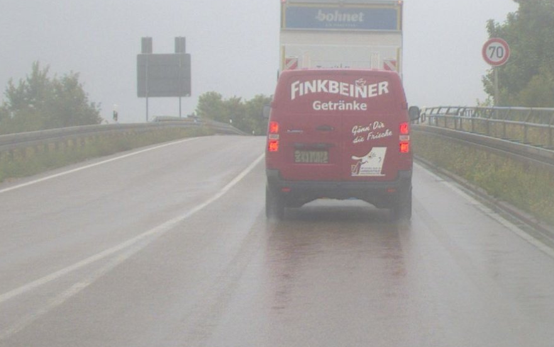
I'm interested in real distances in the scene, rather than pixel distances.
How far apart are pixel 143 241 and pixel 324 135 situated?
4046 millimetres

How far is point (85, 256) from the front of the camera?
68.0 ft

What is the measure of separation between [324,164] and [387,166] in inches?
29.9

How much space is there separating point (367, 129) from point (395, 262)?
5.39ft

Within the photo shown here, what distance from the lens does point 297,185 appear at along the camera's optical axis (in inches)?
1027

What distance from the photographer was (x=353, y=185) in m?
26.1

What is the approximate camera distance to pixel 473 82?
4383cm

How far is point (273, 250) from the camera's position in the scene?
26.1 m

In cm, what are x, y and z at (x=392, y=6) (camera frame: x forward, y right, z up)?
(4391, 235, 338)

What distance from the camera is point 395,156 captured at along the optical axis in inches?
1026

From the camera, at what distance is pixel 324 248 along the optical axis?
26.2 meters

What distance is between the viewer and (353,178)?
85.7 ft

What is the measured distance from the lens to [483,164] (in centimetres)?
3946

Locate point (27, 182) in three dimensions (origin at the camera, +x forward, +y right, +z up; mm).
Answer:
(37733, -4317, -150)

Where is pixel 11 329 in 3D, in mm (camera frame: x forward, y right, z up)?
(14424, -1758, -1026)
